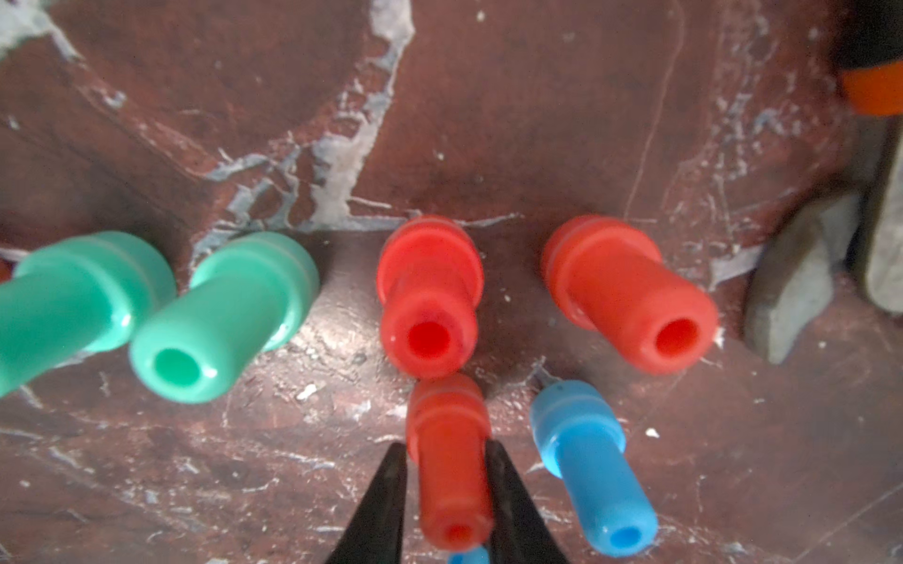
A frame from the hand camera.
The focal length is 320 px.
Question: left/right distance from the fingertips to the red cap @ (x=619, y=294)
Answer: right: 3.4 centimeters

